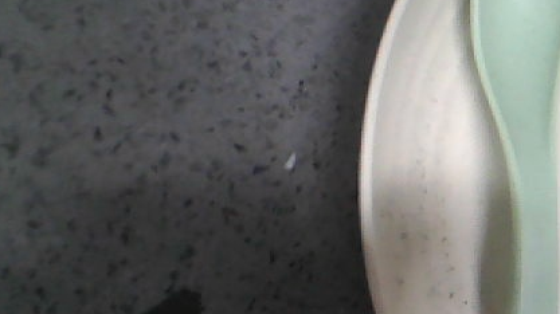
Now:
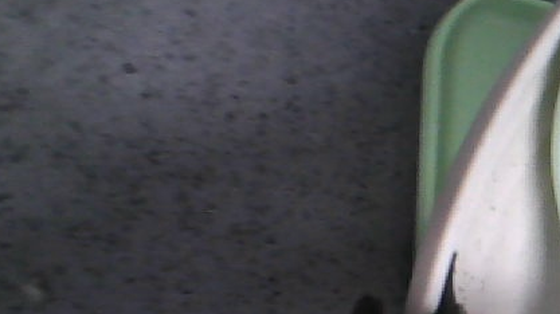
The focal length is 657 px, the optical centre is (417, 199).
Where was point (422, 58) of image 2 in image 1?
out of view
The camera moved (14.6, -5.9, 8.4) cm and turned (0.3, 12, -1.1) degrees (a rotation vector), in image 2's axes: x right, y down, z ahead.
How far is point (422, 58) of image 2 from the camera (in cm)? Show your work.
In image 1: out of view, so can't triangulate
Depth ≈ 24.5 cm
